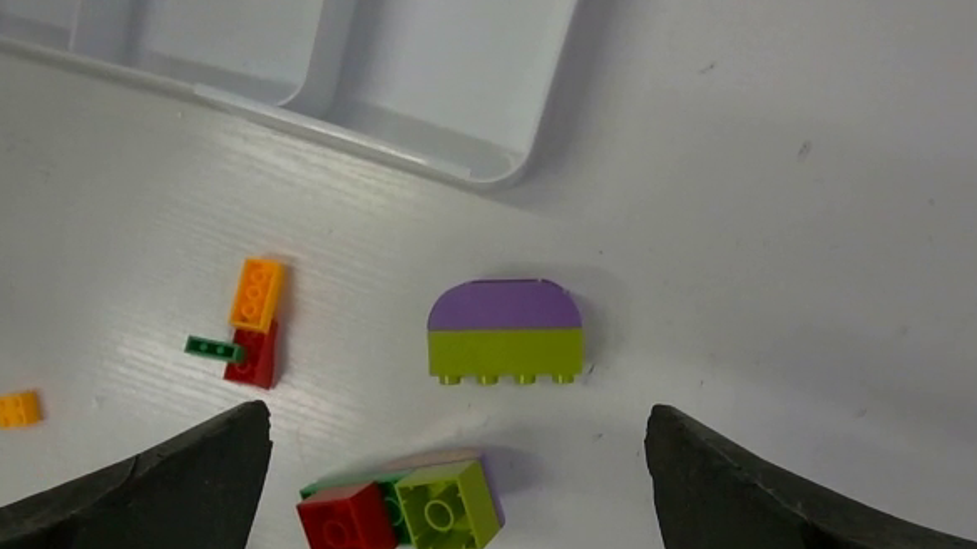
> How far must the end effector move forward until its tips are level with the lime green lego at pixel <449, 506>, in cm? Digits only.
3
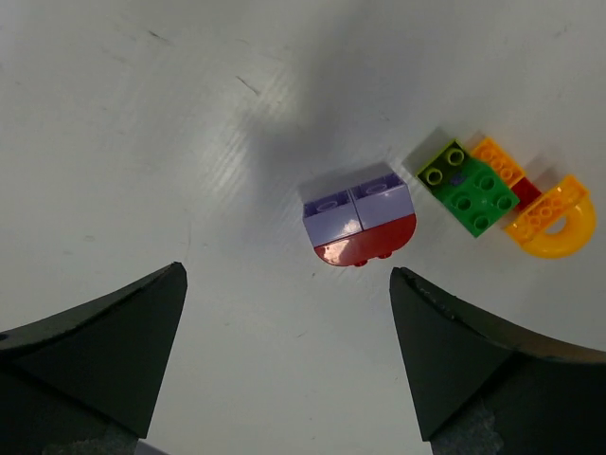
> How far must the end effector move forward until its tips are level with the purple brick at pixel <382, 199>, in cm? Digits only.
7
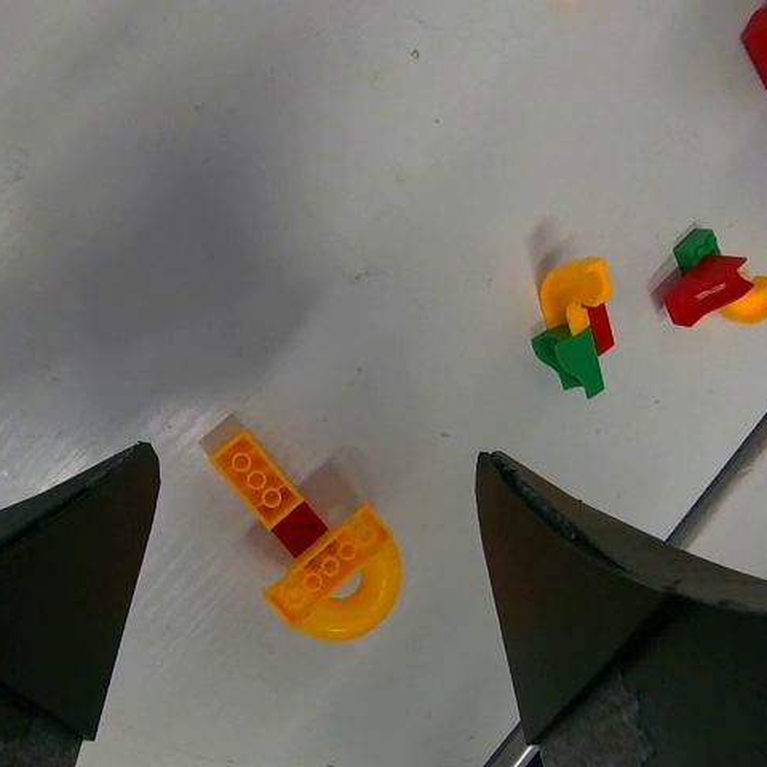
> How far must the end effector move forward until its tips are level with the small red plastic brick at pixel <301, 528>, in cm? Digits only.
2
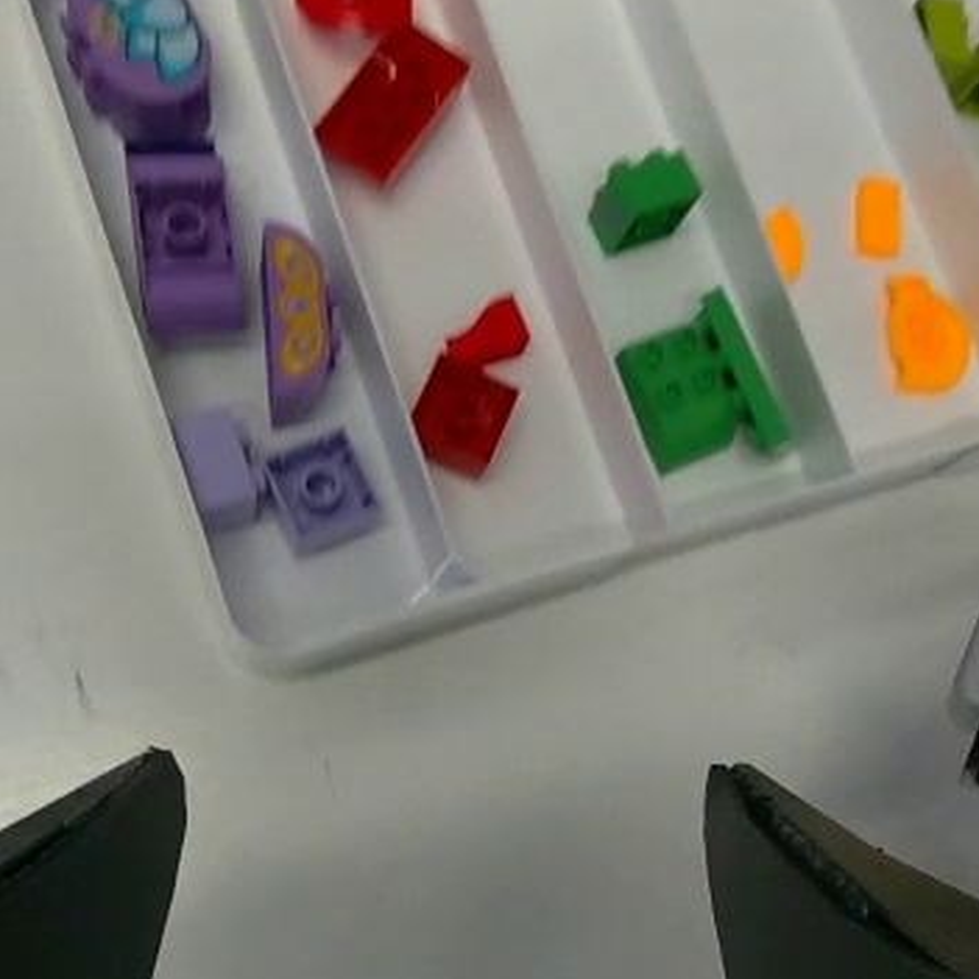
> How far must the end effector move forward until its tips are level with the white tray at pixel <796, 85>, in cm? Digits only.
41
